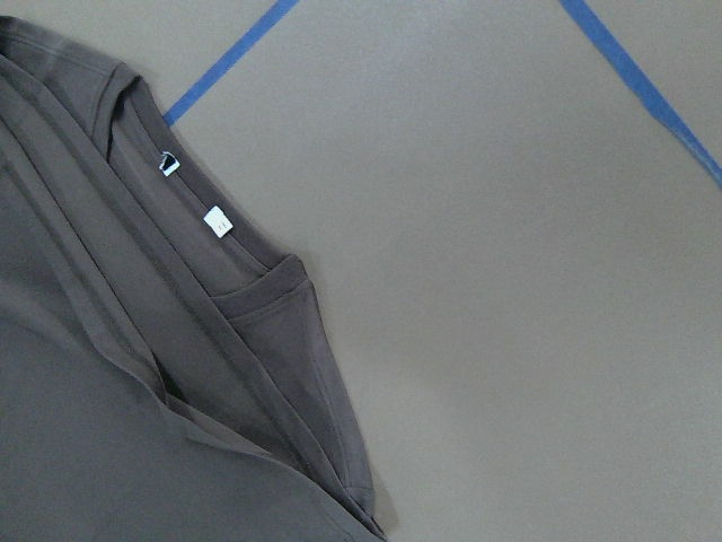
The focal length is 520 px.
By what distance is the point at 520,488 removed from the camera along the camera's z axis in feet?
1.002

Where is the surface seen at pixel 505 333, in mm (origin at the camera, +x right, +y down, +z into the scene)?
(84, 38, 305)

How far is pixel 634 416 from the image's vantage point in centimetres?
28.8

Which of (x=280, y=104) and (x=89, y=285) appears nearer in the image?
(x=280, y=104)

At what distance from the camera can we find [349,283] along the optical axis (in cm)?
32.9

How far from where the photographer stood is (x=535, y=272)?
0.299 m

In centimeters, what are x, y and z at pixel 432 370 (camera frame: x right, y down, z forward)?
(4.3, 6.2, 31.7)

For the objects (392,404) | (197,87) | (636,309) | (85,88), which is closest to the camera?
(636,309)

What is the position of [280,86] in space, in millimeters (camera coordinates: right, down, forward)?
(-52, -117, 333)

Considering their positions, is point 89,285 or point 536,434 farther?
point 89,285

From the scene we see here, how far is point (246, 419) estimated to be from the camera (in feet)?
1.153

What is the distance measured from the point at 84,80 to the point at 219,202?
0.466ft

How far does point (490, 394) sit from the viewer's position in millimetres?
308

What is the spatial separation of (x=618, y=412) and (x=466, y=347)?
0.295 feet

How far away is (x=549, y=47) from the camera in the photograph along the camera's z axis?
0.947ft

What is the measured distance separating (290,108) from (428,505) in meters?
0.262

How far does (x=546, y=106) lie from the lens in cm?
29.1

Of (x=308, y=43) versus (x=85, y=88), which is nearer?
(x=308, y=43)

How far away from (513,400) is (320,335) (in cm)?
12.4

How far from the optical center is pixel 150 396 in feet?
1.215

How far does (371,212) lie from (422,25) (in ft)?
0.372

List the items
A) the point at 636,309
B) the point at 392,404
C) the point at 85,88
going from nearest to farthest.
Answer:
the point at 636,309
the point at 392,404
the point at 85,88

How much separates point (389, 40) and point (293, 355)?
20.5 cm
